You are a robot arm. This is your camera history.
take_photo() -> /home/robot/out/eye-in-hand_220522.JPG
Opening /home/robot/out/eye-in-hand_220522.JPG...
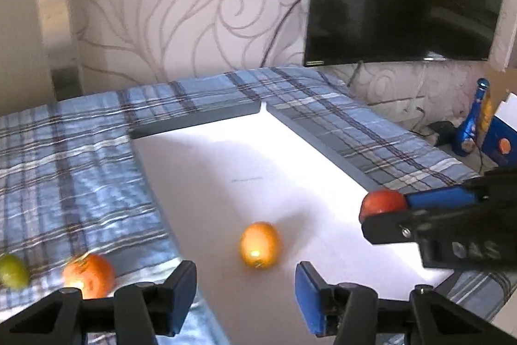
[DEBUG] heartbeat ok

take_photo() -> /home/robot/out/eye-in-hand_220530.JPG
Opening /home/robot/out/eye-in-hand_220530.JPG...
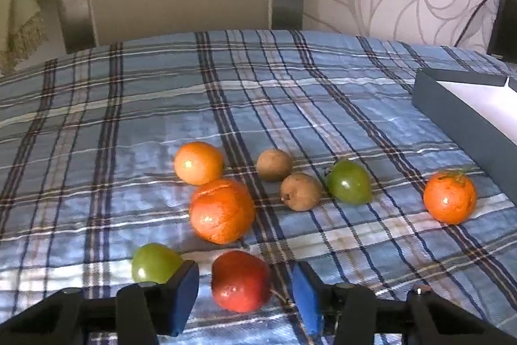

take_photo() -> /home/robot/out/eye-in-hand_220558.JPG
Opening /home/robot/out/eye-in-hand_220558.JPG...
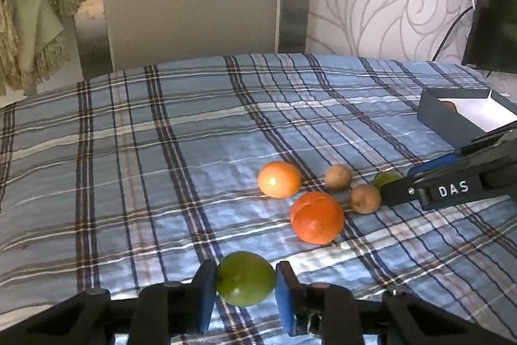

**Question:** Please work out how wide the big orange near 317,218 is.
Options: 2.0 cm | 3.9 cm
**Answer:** 3.9 cm

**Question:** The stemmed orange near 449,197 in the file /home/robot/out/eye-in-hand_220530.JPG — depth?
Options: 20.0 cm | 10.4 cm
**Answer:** 20.0 cm

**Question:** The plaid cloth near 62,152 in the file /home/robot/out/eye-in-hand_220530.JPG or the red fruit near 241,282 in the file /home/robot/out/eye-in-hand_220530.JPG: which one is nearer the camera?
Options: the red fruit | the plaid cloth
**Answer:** the red fruit

